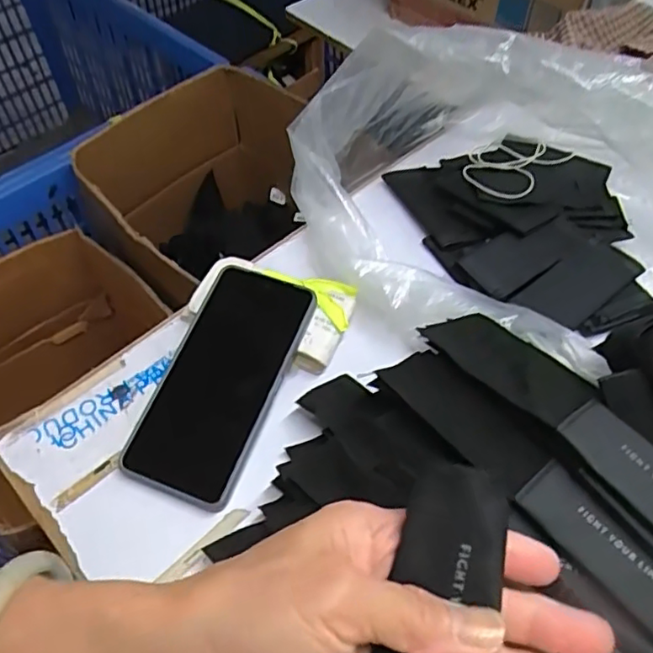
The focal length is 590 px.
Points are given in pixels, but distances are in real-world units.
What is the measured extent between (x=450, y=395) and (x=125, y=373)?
0.787 feet

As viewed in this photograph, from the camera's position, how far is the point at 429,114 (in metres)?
0.574

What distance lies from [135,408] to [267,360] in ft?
0.325

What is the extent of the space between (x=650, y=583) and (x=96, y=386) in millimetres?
362

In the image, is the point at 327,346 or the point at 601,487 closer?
the point at 601,487

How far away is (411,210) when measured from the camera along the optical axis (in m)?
0.533

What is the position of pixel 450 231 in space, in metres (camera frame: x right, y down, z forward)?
(0.106, -0.081, 0.506)

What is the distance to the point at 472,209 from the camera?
0.514 meters

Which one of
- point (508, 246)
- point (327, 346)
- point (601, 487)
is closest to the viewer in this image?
point (601, 487)

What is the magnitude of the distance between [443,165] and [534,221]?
0.118m

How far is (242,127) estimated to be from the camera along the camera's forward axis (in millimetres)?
1191

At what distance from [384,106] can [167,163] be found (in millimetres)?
696

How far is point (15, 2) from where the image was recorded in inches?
56.45

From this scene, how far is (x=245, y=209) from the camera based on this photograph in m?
1.208

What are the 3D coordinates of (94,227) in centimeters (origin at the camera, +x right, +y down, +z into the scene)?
(-42.1, -17.9, 107.8)

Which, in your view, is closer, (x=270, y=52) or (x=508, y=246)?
(x=508, y=246)

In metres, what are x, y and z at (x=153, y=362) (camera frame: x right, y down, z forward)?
(-0.129, 0.027, 0.442)

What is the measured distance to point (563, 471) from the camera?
31.0cm

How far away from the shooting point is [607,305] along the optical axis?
0.455m

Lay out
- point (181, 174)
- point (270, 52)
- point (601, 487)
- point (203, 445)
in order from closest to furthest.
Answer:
point (601, 487)
point (203, 445)
point (181, 174)
point (270, 52)

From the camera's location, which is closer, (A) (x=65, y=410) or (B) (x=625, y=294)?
(A) (x=65, y=410)

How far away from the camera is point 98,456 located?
0.400m

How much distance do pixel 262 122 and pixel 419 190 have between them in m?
0.743
